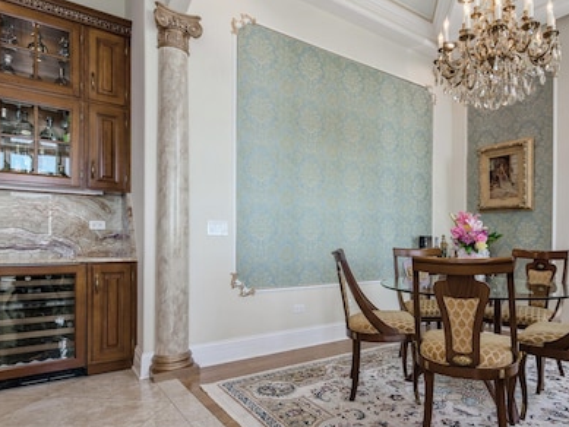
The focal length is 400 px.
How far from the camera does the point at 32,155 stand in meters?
3.61

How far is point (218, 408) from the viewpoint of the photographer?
263 centimetres

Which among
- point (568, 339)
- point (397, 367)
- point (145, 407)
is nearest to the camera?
point (568, 339)

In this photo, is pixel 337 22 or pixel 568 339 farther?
pixel 337 22

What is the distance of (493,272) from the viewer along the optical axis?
1753 millimetres

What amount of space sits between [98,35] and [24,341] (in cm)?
257

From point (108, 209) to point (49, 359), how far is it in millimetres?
1403

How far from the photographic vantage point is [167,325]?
10.9ft

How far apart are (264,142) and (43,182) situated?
1.84m

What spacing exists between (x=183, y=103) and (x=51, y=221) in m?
1.60

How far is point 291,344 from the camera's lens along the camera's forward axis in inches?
158

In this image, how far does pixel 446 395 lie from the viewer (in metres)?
2.59

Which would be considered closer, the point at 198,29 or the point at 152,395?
the point at 152,395

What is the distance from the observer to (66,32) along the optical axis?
147 inches

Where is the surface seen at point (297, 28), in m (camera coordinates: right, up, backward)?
(0.18, 1.90, -4.30)

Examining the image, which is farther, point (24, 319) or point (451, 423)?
point (24, 319)

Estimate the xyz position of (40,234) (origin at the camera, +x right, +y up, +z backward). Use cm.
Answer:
(-207, -21, -382)

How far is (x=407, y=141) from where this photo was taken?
5.01m

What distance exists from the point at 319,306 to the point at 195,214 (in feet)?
5.35

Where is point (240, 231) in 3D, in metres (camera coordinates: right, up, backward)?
(-0.38, -0.19, -3.86)

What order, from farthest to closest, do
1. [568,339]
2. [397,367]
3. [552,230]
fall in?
[552,230] > [397,367] > [568,339]

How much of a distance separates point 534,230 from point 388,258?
1769 millimetres

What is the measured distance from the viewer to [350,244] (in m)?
4.50
